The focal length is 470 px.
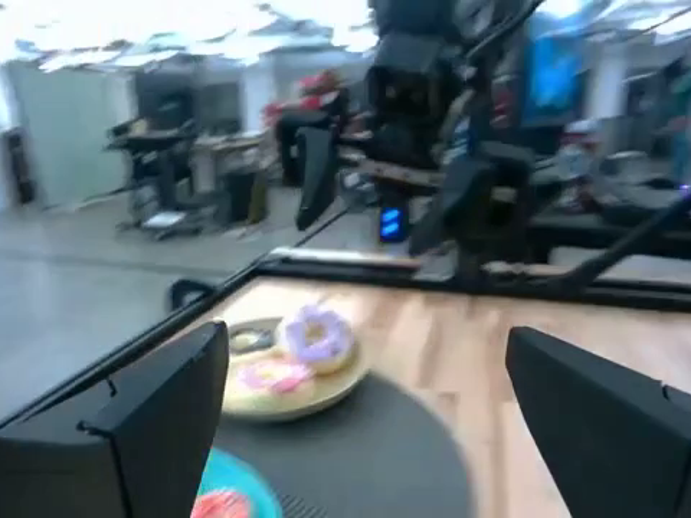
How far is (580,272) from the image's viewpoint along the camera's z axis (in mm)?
679

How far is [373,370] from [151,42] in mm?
3443

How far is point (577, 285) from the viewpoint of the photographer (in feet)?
2.236

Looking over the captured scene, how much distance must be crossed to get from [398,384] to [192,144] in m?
3.340

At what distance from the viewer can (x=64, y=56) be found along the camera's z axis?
3316mm

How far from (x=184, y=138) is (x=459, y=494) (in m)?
3.506

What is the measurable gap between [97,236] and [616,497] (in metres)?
4.609

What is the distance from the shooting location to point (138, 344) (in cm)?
54.2

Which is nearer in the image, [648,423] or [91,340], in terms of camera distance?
[648,423]

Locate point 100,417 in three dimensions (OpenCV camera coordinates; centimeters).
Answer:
(-3.2, 2.1, 6.0)

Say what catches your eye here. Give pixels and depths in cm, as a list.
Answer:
- larger donuts [317, 334]: 50.0 cm

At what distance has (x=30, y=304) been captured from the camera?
294.2cm

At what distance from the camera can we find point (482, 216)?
32.1 cm

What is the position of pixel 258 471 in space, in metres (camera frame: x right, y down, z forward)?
(-0.068, 0.165, 0.359)

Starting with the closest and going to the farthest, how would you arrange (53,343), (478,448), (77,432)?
(77,432), (478,448), (53,343)

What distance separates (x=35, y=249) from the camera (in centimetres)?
389.4

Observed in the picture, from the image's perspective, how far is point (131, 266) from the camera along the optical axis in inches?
138.17

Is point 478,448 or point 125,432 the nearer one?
point 125,432
